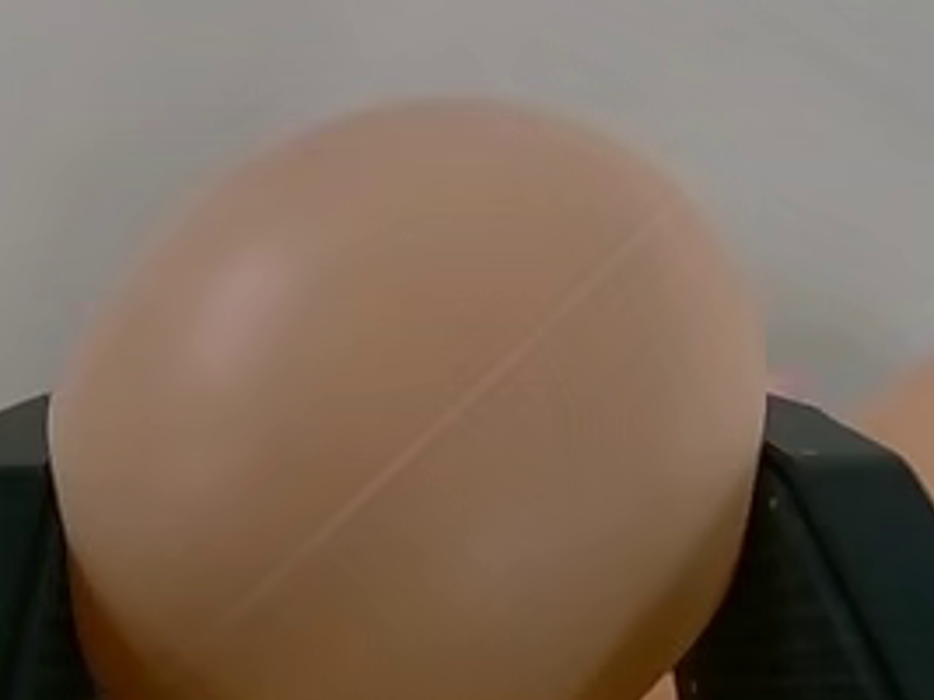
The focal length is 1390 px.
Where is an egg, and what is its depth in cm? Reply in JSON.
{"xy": [407, 428], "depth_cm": 7.1}
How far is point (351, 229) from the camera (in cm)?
7.6
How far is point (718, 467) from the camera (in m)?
0.076
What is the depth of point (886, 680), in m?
0.063
